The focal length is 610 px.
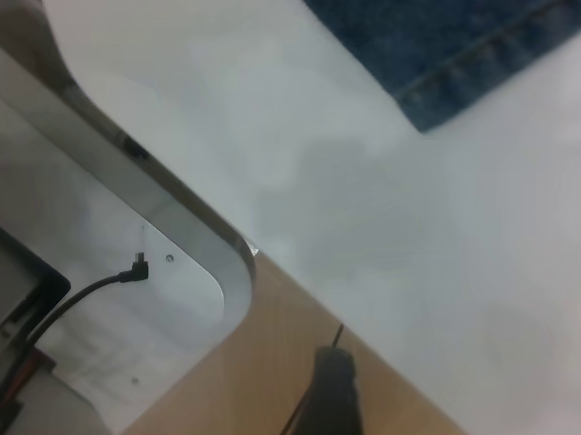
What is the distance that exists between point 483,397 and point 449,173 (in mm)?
110

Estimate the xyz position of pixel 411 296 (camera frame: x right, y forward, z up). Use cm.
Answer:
(5.0, 25.5, -3.3)

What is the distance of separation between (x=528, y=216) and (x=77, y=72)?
0.179 metres

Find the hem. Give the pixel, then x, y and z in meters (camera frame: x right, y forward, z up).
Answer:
[462, 60], at (0.061, 0.221, 0.056)

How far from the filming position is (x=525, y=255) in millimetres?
243

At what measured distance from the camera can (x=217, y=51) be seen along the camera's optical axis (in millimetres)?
220

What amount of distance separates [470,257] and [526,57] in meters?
0.078

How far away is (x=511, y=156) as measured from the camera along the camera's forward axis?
0.228 meters

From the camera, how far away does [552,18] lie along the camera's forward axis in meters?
0.214

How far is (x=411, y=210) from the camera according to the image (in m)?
0.239

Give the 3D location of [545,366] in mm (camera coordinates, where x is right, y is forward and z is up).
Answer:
(108, 264, -64)

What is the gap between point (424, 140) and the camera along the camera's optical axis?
0.749 ft

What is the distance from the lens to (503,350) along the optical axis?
26.2 cm

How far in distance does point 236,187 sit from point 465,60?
96 millimetres

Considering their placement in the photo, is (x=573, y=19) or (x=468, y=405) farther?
(x=468, y=405)

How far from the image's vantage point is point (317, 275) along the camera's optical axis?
0.253 metres
